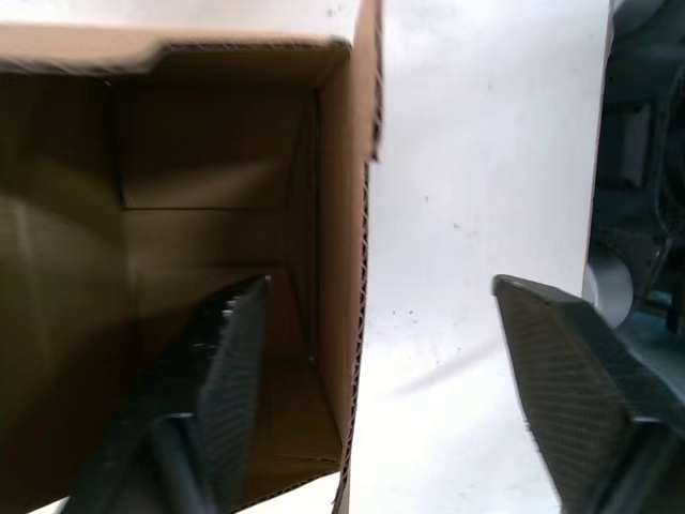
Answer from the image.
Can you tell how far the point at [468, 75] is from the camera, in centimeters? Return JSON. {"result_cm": 15.3}
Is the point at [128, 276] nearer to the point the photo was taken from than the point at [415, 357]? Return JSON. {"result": true}
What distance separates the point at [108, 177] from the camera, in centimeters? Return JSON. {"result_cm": 12.6}
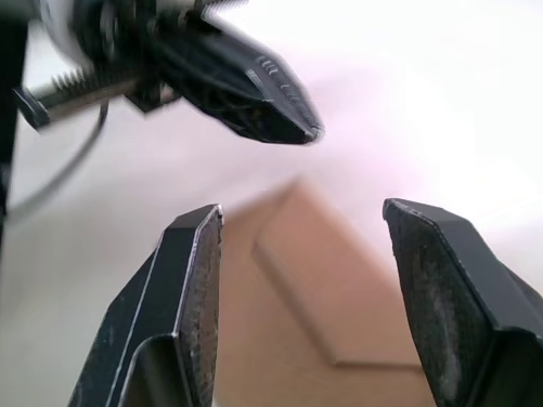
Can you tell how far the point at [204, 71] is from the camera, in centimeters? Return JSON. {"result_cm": 14.7}
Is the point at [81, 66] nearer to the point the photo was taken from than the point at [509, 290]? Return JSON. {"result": false}
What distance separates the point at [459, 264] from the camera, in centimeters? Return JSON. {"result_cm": 6.7}
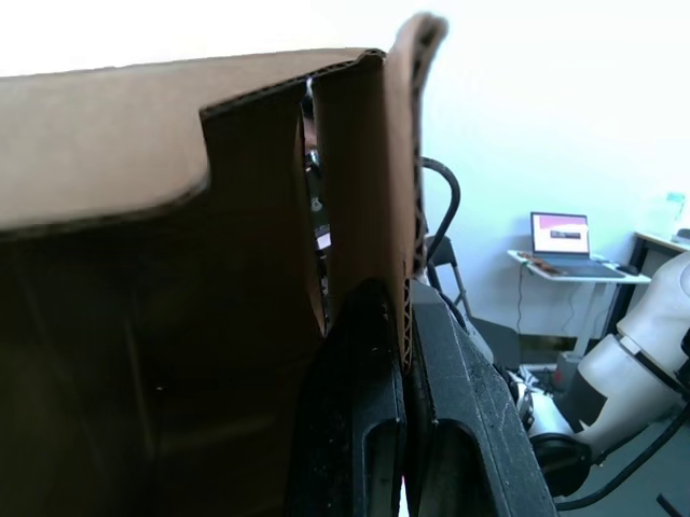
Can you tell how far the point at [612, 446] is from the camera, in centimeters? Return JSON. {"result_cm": 32.5}
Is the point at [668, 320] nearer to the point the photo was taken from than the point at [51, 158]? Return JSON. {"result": false}
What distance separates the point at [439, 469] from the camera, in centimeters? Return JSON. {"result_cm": 6.1}
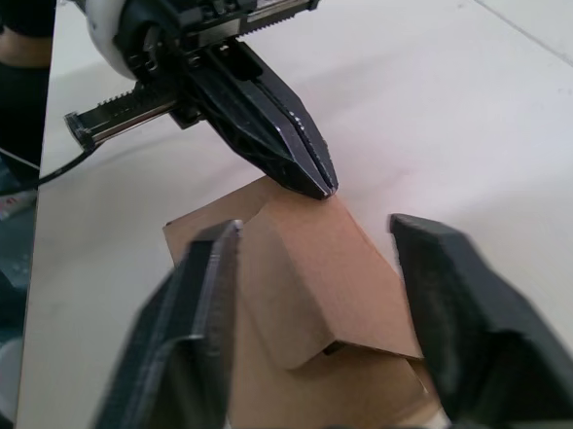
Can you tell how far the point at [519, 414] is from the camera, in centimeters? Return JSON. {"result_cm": 6.4}
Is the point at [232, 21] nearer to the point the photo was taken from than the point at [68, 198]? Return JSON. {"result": true}
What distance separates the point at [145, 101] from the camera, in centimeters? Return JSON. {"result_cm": 15.7}
